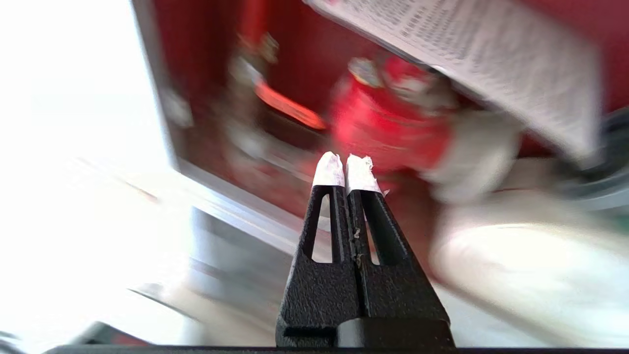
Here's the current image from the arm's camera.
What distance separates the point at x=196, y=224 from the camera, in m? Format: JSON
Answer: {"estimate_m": 0.491}
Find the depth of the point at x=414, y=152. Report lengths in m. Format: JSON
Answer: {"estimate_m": 0.283}
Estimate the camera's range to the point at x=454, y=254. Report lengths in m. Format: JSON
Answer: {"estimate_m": 0.363}
